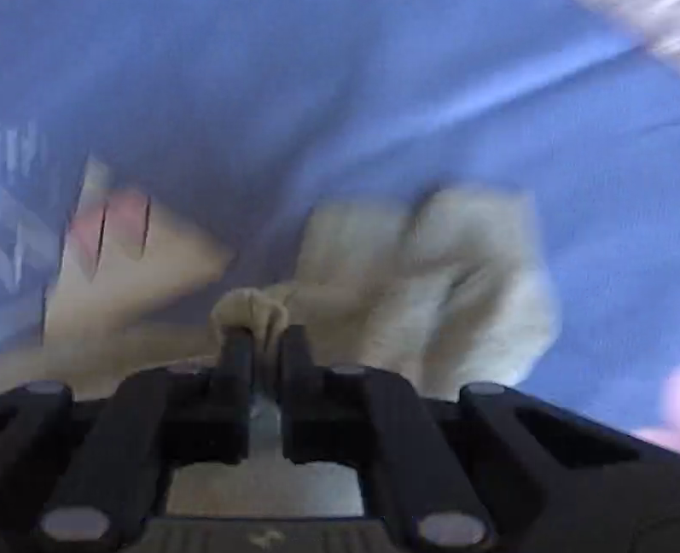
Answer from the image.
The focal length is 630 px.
### Given point [303, 191] and point [570, 310], return the one closer to the camera. Format: JSON
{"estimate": "point [570, 310]"}

### Point [113, 202] or point [105, 37], farther from camera? Format: JSON
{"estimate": "point [105, 37]"}

### Is point [118, 172] further away from the camera than point [513, 349]? Format: JSON
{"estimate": true}

### What's the range from the camera to point [259, 179] (centimeters)? Roughly is fine. Format: JSON
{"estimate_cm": 25}

### Determine the distance from point [259, 179] to point [105, 37]. Give it in centimeters. Roughly is fine. Format: JSON
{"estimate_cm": 18}

